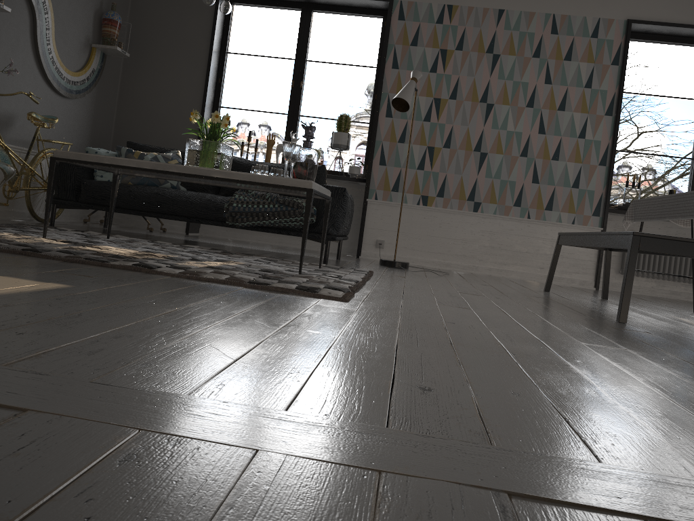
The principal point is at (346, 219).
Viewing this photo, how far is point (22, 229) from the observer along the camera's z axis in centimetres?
370

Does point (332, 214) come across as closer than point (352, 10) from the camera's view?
Yes

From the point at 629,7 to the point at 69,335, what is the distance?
6.09 metres

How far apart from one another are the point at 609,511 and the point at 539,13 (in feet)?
19.4

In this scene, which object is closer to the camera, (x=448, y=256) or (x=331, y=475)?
(x=331, y=475)

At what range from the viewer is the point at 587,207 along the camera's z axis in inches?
228

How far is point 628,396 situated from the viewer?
1351 mm

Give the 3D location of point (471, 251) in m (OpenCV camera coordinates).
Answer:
(1.22, 0.31, 5.90)

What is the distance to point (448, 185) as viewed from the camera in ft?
19.5

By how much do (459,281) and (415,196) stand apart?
1.67m

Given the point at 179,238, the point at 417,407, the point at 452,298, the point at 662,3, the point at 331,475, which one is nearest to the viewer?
the point at 331,475

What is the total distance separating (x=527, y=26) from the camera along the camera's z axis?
5.90m

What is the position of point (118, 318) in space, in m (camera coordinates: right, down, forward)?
(-0.56, 0.24, 1.48)

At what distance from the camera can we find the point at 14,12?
15.2ft

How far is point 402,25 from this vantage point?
6.04 m

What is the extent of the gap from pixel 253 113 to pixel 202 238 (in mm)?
33130

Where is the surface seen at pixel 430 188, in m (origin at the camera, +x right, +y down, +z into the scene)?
(0.83, -0.31, 5.96)

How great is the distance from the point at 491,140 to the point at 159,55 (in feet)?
11.6

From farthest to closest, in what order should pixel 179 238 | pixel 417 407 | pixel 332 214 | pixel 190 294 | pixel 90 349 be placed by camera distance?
pixel 179 238, pixel 332 214, pixel 190 294, pixel 90 349, pixel 417 407

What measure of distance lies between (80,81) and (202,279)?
3.94 m

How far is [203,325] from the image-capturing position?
152cm

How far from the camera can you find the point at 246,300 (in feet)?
6.78

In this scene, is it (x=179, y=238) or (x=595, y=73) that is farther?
(x=595, y=73)
